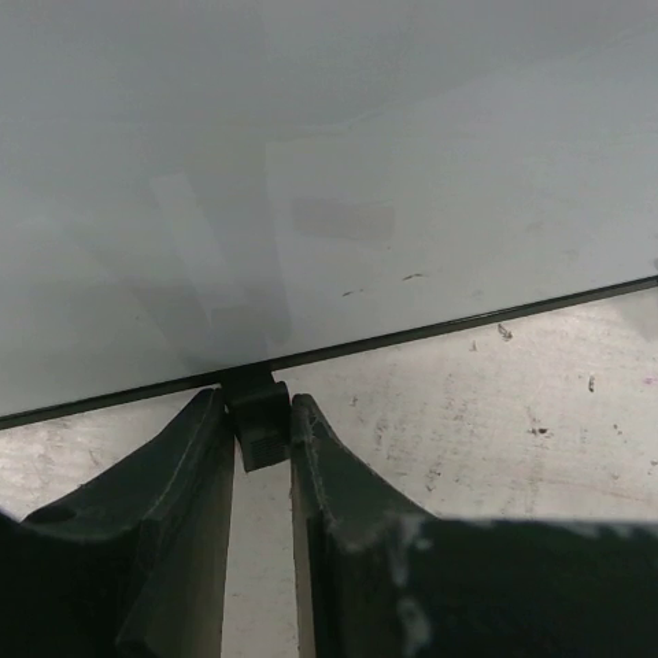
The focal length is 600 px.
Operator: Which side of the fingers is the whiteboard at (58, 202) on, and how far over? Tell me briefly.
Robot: 2.4 centimetres left, roughly.
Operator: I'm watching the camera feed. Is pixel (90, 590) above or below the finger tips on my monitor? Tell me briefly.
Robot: In the image, pixel (90, 590) is below the finger tips.
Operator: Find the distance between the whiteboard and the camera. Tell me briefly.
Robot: Maybe 7.8 centimetres.
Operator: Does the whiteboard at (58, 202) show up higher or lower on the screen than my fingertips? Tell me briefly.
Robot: The whiteboard at (58, 202) is higher in the photo.
